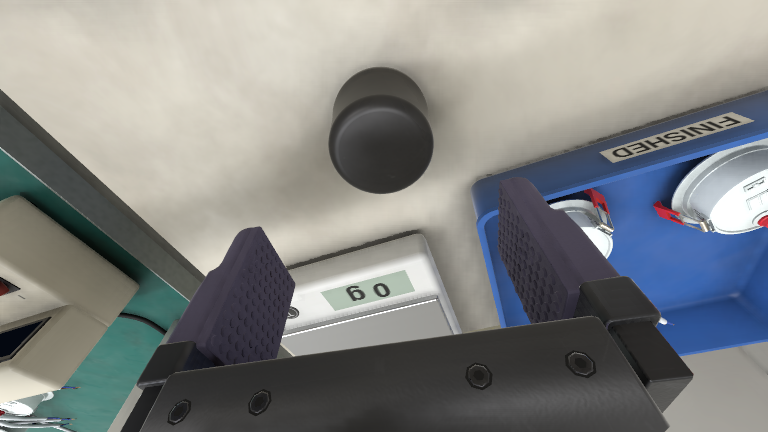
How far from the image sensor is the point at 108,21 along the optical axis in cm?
20.5

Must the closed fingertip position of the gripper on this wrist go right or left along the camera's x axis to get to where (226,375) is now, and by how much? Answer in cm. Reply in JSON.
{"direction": "left", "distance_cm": 3.5}

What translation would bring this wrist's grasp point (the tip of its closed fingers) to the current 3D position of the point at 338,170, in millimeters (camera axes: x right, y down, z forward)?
(-31, -40, 73)

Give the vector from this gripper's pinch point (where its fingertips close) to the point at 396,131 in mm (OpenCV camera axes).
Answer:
(7, -61, 55)

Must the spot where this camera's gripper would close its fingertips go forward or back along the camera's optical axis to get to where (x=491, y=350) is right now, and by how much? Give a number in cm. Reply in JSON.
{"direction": "back", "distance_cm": 7.2}

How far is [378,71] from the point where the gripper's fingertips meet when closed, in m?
0.141

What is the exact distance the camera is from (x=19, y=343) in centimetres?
26.0

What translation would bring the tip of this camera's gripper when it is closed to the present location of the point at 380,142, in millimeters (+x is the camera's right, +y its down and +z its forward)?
(-2, -55, 59)

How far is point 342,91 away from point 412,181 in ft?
0.275

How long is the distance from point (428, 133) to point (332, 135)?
0.195 ft

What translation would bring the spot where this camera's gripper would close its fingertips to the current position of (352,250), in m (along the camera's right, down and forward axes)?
(-0.035, 0.028, 0.206)

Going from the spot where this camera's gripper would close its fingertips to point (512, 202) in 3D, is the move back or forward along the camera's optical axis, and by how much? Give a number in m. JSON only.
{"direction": "back", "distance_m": 0.028}

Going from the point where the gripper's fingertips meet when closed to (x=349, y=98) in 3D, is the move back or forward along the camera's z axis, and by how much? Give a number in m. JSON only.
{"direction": "forward", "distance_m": 0.061}

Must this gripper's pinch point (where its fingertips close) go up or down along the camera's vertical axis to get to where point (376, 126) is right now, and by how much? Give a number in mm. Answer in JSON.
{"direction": "up", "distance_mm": 63}

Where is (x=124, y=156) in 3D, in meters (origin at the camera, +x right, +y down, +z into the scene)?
(-0.224, -0.051, 0.265)

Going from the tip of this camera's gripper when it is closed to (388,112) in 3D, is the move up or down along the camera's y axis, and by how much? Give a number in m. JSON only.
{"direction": "up", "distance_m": 0.070}

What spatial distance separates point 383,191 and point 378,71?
3.36 inches

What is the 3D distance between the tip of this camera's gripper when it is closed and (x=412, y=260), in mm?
162

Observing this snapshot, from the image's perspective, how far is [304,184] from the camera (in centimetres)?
28.5

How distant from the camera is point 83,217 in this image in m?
0.304
